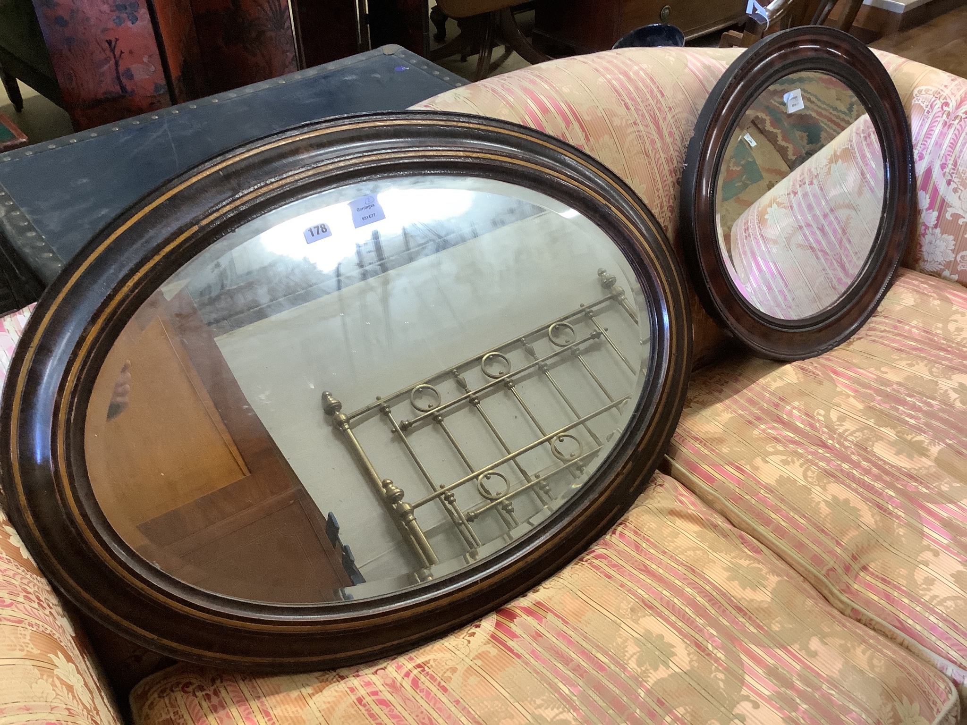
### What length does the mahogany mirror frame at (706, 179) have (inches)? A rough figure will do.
23 in

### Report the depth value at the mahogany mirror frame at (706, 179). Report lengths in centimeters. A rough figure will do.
156 cm

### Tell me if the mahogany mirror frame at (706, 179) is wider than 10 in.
yes

